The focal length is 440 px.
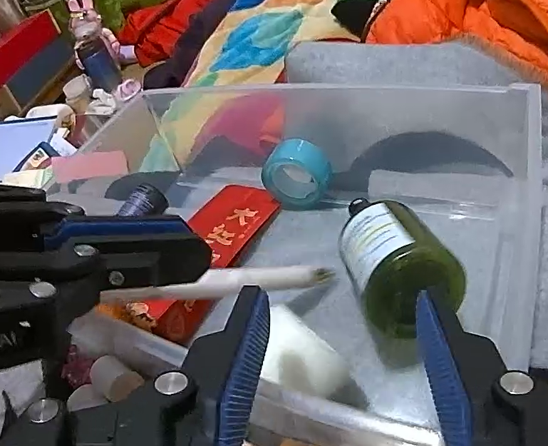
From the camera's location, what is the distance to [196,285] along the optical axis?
0.180 metres

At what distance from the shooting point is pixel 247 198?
288mm

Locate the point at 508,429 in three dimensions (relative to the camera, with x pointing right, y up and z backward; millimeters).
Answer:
(41, -39, -66)

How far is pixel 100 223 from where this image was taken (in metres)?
0.154

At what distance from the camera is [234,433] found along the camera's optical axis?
0.080m

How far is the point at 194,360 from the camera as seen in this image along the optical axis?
92 mm

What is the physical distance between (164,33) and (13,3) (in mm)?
1110

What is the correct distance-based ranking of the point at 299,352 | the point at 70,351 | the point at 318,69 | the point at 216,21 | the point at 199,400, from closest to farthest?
the point at 199,400, the point at 299,352, the point at 70,351, the point at 318,69, the point at 216,21

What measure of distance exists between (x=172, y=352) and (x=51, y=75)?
127.8cm

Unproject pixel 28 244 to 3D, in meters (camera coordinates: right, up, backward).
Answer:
(-0.095, -0.010, -0.151)

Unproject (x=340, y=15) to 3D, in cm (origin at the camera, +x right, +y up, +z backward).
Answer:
(9.1, 30.2, -58.9)

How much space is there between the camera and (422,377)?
0.177 metres

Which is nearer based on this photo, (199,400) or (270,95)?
(199,400)

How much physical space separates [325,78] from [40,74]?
1095 millimetres

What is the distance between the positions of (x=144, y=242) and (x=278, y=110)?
0.135 meters

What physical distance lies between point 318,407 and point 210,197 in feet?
0.713

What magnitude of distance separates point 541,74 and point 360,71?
0.159m

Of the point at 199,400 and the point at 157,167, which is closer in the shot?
the point at 199,400

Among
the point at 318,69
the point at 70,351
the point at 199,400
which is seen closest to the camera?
the point at 199,400

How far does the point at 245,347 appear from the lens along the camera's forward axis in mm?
97

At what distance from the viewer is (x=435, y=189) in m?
0.237

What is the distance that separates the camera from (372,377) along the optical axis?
0.185m
